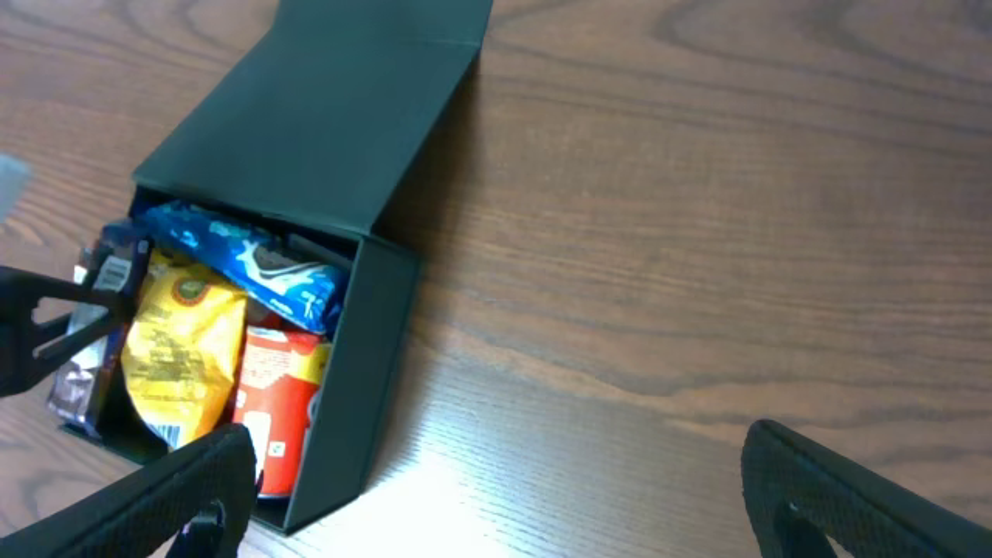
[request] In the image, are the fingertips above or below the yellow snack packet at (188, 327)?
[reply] The fingertips appear below the yellow snack packet at (188, 327) in the image.
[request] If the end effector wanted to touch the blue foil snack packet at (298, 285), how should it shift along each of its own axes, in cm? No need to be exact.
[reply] It's 12 cm left, 6 cm down and 20 cm forward.
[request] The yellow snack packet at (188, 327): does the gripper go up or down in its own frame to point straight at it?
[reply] To aim directly at the yellow snack packet at (188, 327), the end effector must shift, in its own frame, down.
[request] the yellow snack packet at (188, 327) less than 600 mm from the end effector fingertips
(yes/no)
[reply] yes
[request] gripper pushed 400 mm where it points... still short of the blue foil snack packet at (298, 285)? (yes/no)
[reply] no
